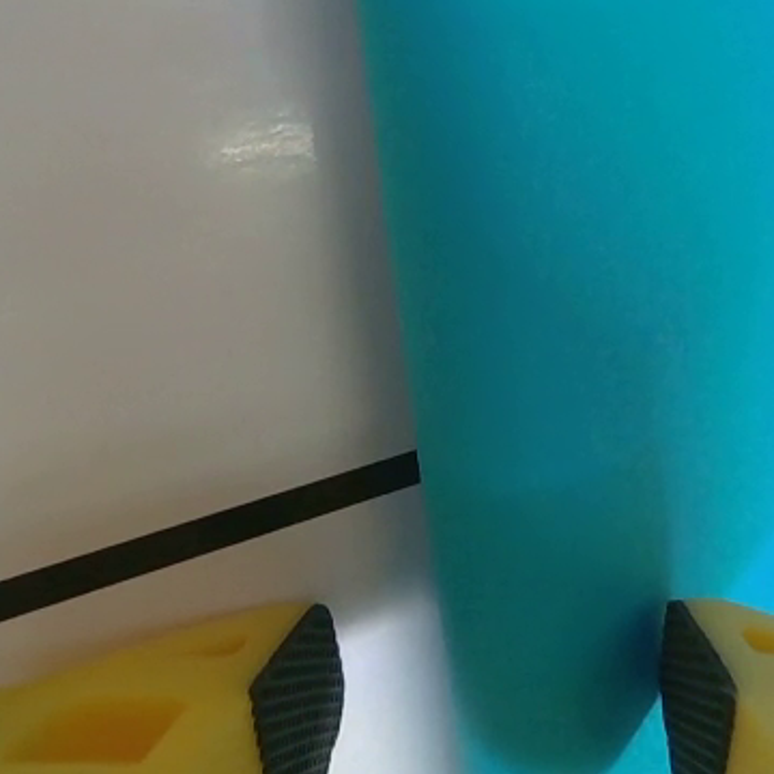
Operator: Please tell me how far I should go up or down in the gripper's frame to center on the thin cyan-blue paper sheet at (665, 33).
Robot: Move 6.1 cm up.
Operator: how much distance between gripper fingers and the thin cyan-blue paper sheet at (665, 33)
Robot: Around 6.7 cm, I'd say.
